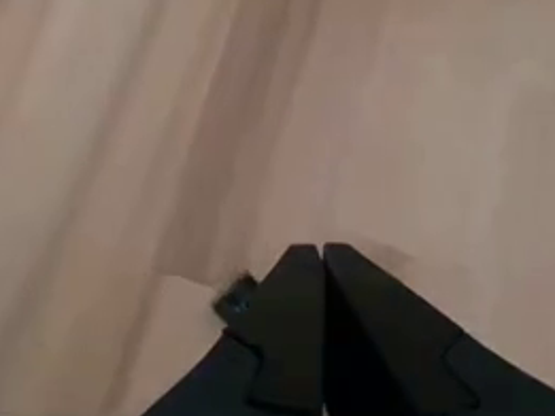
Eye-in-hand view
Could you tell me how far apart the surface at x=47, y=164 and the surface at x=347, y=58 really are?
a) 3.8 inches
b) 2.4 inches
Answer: a
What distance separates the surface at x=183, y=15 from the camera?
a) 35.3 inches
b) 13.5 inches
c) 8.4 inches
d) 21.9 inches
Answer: c
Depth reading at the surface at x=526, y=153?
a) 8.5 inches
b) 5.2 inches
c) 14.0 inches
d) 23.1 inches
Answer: a
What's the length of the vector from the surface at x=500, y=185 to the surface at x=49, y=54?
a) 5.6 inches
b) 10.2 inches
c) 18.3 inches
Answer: a
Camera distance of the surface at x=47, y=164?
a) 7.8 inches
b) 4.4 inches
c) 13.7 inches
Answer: a
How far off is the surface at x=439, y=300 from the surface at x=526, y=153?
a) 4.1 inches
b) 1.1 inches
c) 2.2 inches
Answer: c
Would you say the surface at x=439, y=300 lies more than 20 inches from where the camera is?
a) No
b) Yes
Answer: a
